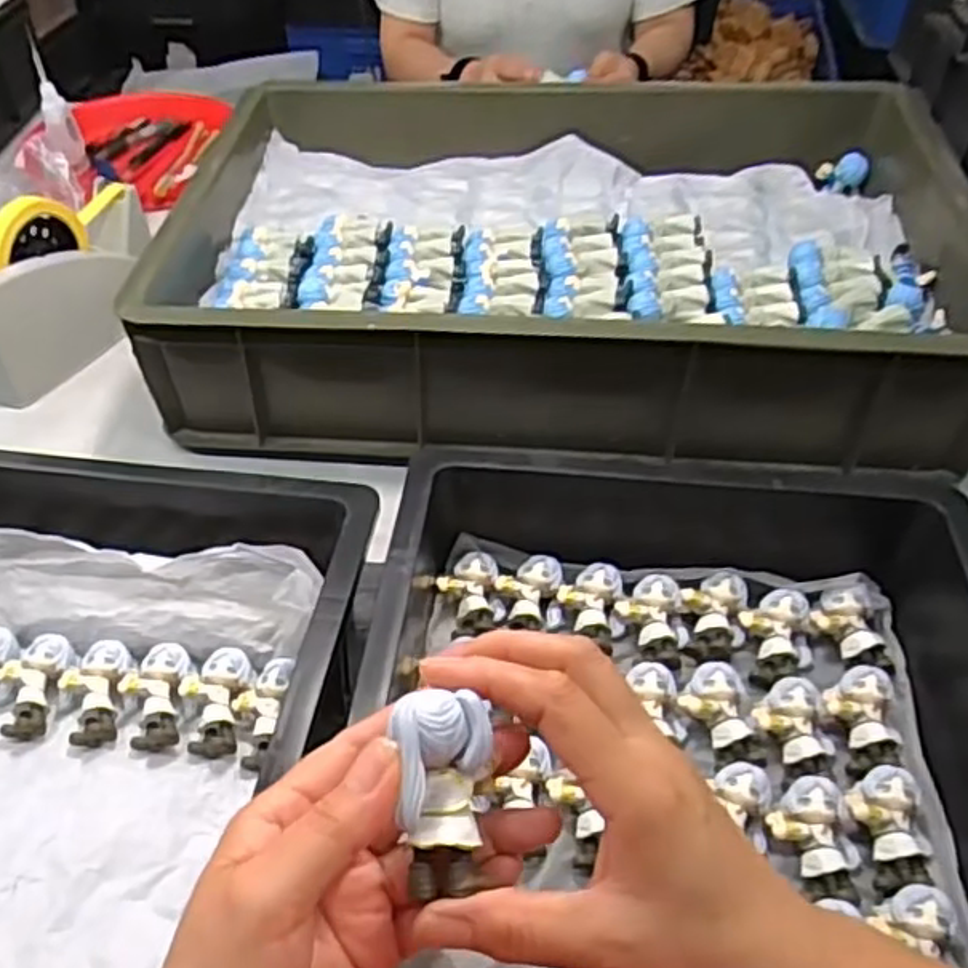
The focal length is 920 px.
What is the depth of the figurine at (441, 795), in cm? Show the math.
Edge pixels: (439, 689), (454, 896)
Physical size ≈ 6.1 cm
Apparent size = √((454 − 439)² + (896 − 689)²) = 208 px
Distance = focal length × physical size / apparent size = 920 × 6.1 / 208 = 27.0 cm
